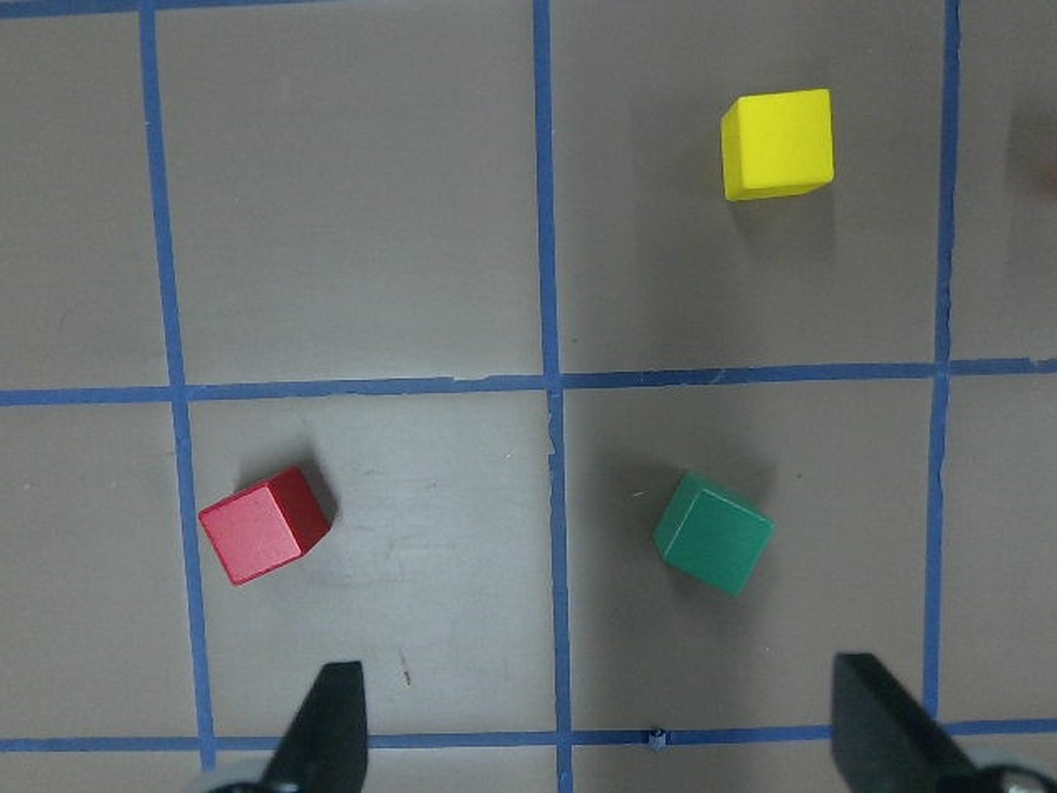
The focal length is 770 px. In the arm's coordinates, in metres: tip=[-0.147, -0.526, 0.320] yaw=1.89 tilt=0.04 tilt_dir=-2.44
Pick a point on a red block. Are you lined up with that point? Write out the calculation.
Red block: at (270, 524)
Spot straight below the gripper: (565, 451)
Gap right in the picture ≈ -0.173 m
Gap up in the picture ≈ -0.032 m
Picture right, in the arm's axes = (cos(yaw), sin(yaw)) = (cos(1.89), sin(1.89)) = (-0.314, 0.949)
Picture up, in the arm's axes = (-sin(yaw), cos(yaw)) = (-0.949, -0.314)
Move = gap right * picture right + gap up * picture up = -0.173 * (-0.314, 0.949) + (-0.032) * (-0.949, -0.314) = (0.085, -0.154) m
New position = tip + move = (-0.147, -0.526) + (0.085, -0.154) = (-0.062, -0.680) m
Distance to move = sqrt(0.085^2 + (-0.154)^2) = 0.176 m
Lined up (within 0.02 m)? 0.176 >= 0.02, so no
